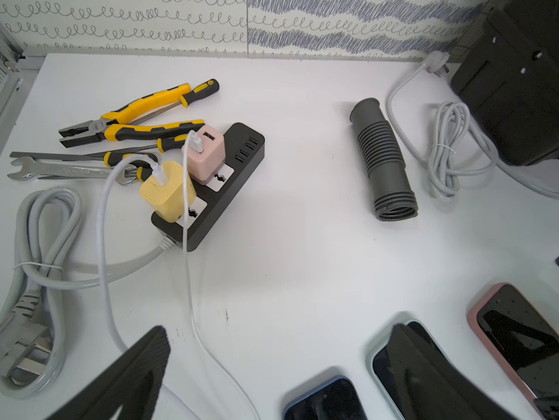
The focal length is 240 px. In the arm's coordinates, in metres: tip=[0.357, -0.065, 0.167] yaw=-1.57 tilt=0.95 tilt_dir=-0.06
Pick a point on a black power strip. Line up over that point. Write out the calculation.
Black power strip: at (245, 142)
Going straight down, the gripper lands at: (267, 337)
Error right in the picture ≈ -0.033 m
Error up in the picture ≈ 0.204 m
Picture right, in the arm's axes = (cos(yaw), sin(yaw)) = (cos(-1.57), sin(-1.57)) = (0.001, -1.000)
Picture up, in the arm's axes = (-sin(yaw), cos(yaw)) = (1.000, 0.001)
Move = error right × picture right + error up × picture up = -0.033 × (0.001, -1.000) + 0.204 × (1.000, 0.001) = (0.204, 0.033) m
Goal = tip + move = (0.357, -0.065) + (0.204, 0.033) = (0.561, -0.032) m
Distance to move = √(0.204² + 0.033²) = 0.207 m
Already lined up (within 0.02 m)? 0.207 ≥ 0.02, so no
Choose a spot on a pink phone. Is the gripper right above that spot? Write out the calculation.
Pink phone: at (534, 355)
Going straight down, the gripper lands at: (267, 337)
Error right in the picture ≈ 0.276 m
Error up in the picture ≈ -0.016 m
Picture right, in the arm's axes = (cos(yaw), sin(yaw)) = (cos(-1.57), sin(-1.57)) = (0.001, -1.000)
Picture up, in the arm's axes = (-sin(yaw), cos(yaw)) = (1.000, 0.001)
Move = error right × picture right + error up × picture up = 0.276 × (0.001, -1.000) + (-0.016) × (1.000, 0.001) = (-0.016, -0.276) m
Goal = tip + move = (0.357, -0.065) + (-0.016, -0.276) = (0.341, -0.341) m
Distance to move = √((-0.016)² + (-0.276)²) = 0.276 m
Lined up (within 0.02 m)? 0.276 ≥ 0.02, so no
